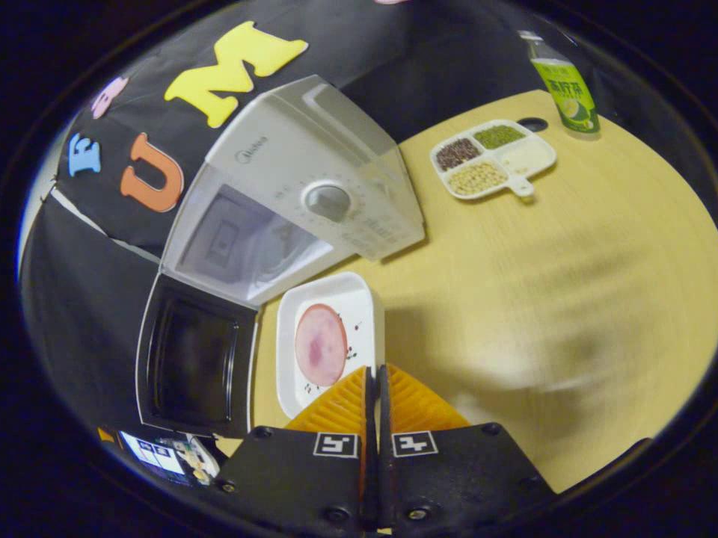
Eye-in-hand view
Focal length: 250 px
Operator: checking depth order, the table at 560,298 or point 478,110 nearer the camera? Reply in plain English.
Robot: Closer: the table at 560,298
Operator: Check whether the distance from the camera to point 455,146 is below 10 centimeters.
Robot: No.
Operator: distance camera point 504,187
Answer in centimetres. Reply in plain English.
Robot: It's 23.6 centimeters away.
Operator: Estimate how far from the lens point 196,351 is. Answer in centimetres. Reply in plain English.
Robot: 34.7 centimeters or so.
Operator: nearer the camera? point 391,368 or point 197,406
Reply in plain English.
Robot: Point 391,368 is the nearer one.
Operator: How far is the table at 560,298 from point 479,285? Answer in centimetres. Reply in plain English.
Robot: Looks like 8.3 centimeters.
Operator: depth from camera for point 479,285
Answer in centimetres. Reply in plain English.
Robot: Estimated at 21.4 centimeters.
